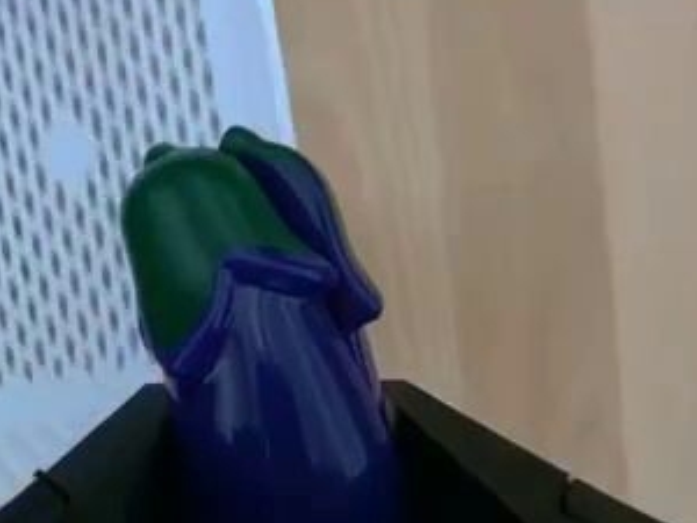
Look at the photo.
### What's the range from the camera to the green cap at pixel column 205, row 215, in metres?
0.07

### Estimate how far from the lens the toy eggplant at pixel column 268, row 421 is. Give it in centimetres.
7

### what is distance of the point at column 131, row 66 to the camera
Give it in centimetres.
22

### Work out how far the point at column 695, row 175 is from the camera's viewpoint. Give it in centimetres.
24

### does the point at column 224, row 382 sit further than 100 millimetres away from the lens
No

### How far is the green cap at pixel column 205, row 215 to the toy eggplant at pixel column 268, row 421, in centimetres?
2

